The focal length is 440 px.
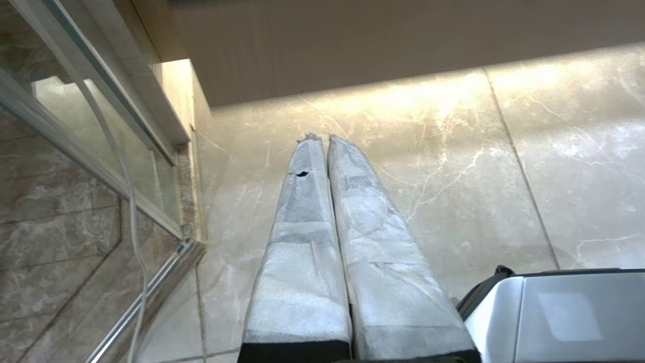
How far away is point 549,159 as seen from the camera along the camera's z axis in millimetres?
819

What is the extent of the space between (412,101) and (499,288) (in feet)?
1.473

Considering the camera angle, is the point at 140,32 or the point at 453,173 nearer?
the point at 140,32

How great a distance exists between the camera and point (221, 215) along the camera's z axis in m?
0.746

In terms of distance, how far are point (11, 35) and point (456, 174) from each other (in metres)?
0.695

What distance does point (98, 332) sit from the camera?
0.639 m

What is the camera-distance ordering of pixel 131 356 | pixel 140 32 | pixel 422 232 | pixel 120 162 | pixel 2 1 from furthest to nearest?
pixel 422 232, pixel 131 356, pixel 140 32, pixel 120 162, pixel 2 1

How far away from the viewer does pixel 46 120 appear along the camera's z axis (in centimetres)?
30.6

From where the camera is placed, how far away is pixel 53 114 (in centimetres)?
31.8

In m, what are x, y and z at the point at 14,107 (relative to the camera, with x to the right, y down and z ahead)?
(-0.206, -0.050, 0.269)

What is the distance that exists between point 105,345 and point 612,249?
2.758ft

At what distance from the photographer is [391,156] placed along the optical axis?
0.803 m

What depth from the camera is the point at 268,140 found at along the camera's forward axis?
80.1cm

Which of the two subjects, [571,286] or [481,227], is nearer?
[571,286]

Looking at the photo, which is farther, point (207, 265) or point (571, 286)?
point (207, 265)

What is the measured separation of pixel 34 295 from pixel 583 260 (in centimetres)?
90.3

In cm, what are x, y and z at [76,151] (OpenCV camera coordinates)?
(-21.0, -2.6, 34.9)

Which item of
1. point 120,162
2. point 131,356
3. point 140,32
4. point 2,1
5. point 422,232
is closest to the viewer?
point 2,1

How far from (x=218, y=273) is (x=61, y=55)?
1.491ft

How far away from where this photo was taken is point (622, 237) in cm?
78.1

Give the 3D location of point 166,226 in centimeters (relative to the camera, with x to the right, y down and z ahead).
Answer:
(-22.6, 6.4, 60.5)

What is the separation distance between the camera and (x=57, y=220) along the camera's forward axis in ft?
2.286

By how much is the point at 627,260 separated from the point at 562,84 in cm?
34.2
